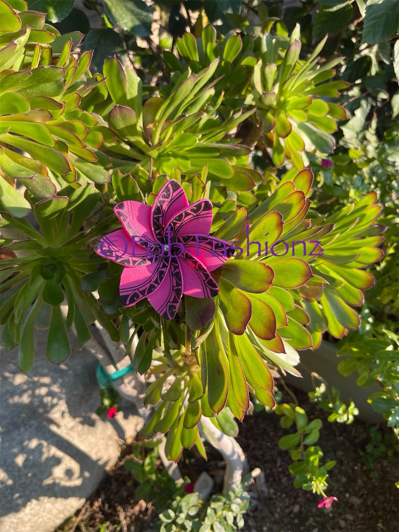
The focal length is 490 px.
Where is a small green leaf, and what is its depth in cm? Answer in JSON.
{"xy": [28, 339], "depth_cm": 32.4}
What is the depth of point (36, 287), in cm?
31.3
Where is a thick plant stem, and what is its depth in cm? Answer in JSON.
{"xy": [130, 386], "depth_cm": 46.9}
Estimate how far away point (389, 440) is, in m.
0.564
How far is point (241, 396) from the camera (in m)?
0.274
